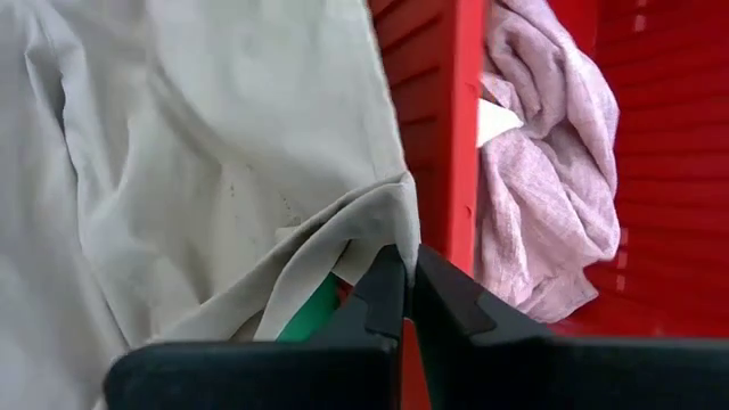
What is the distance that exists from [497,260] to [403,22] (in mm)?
249

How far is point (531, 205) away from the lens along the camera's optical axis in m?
0.391

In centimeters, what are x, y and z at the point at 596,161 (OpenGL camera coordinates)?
(25.9, 5.0, -41.1)

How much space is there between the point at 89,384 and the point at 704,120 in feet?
2.080

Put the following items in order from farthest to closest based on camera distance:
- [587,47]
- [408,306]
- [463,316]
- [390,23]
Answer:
[587,47] > [390,23] > [408,306] > [463,316]

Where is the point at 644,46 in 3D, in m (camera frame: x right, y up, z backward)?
(0.369, 0.211, -0.483)

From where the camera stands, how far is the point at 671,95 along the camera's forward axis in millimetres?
455

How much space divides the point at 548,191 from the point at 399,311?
37.4 centimetres

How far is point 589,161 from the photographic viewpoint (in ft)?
1.371

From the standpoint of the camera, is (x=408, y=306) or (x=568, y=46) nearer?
(x=408, y=306)

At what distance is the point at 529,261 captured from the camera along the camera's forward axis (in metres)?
0.437

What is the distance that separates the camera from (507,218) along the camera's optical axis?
379 mm

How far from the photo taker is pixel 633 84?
493mm

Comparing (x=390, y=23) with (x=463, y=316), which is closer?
(x=463, y=316)

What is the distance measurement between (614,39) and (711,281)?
13.38 inches

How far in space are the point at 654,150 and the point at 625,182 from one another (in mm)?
52

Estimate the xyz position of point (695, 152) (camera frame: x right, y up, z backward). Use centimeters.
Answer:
(39.3, 6.4, -43.5)

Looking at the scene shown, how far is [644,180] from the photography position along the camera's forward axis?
48.2 cm

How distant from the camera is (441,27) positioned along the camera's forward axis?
0.212m

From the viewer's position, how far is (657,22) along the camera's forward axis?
47.1cm

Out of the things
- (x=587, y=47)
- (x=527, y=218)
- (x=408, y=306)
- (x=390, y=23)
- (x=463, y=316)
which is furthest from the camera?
(x=587, y=47)

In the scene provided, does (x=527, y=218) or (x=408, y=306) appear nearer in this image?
(x=408, y=306)

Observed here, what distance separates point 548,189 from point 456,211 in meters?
0.241
